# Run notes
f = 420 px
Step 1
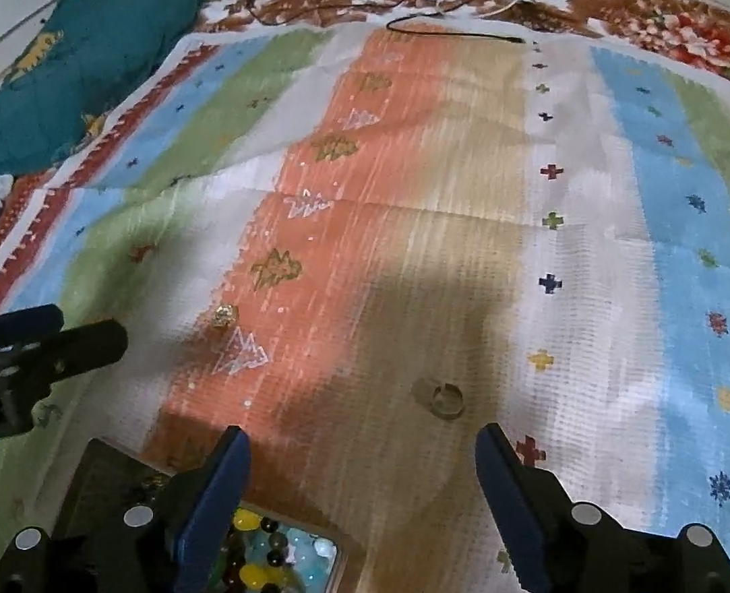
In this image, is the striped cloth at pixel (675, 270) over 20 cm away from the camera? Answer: Yes.
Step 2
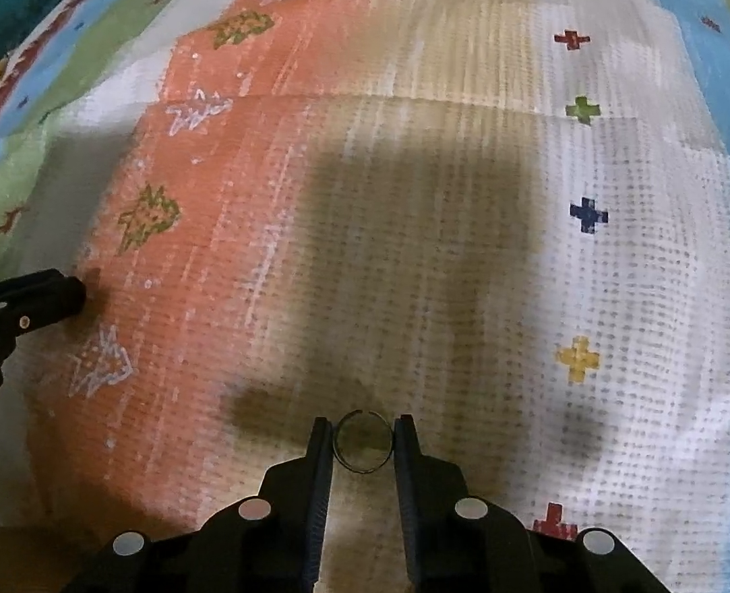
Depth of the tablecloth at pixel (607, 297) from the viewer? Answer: 12.9 cm.
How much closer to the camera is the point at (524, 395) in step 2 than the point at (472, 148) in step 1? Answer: 22.0 cm.
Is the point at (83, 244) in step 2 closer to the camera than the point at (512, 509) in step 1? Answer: No.
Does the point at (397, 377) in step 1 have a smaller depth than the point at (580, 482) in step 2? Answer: No.
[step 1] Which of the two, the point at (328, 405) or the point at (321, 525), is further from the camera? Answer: The point at (328, 405).
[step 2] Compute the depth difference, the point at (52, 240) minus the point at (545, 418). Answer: 6.4 cm.
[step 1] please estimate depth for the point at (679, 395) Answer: 19.8 cm.
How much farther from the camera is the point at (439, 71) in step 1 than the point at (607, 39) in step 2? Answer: 26.4 cm.
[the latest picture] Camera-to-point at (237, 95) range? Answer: 19.2 cm.
